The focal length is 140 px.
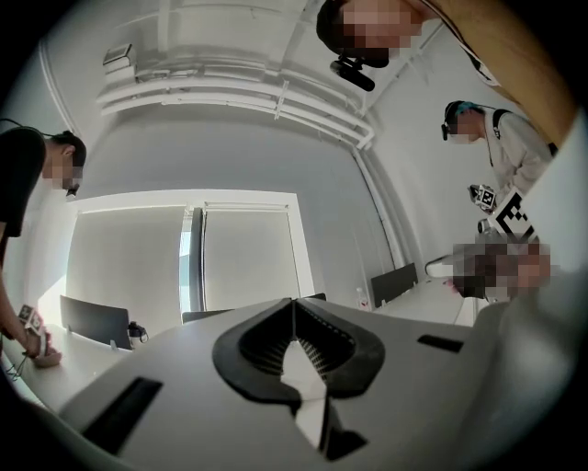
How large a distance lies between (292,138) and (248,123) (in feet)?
1.770

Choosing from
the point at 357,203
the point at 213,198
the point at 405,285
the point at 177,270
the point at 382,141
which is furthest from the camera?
the point at 382,141

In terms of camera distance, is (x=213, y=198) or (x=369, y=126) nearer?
(x=213, y=198)

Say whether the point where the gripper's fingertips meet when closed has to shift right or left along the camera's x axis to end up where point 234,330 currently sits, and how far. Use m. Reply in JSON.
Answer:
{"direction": "left", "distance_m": 0.039}

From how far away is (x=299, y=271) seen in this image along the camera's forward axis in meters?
1.064

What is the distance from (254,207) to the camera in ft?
3.703

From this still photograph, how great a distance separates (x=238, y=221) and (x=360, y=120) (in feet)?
6.596

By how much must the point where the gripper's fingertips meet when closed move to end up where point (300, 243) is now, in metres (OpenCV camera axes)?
(0.051, 0.015, 0.925)

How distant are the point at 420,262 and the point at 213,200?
2.268 metres

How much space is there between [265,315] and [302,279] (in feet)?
3.235

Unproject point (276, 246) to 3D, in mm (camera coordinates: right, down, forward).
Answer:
(-136, 102, 1101)

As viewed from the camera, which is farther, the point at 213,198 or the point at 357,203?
the point at 357,203

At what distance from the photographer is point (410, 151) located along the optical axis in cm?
140.7

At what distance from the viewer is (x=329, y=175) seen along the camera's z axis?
1.402m

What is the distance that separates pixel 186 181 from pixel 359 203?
5.283ft

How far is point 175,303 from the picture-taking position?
2.178ft

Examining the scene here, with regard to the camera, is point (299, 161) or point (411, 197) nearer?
point (299, 161)

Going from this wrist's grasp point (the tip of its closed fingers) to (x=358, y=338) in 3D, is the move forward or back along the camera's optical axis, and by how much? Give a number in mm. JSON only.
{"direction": "back", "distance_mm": 56}

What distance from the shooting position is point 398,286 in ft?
3.392

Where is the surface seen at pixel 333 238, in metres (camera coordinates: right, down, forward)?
(0.331, 0.036, 1.098)

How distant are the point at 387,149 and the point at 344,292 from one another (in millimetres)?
2179

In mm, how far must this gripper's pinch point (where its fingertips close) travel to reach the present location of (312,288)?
838

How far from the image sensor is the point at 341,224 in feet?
3.903

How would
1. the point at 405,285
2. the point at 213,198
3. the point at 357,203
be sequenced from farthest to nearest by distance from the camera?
the point at 357,203, the point at 405,285, the point at 213,198

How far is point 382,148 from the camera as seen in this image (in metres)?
1.771

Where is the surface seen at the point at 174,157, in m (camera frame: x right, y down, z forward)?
(-0.965, -0.622, 0.837)

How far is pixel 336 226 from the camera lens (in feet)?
3.802
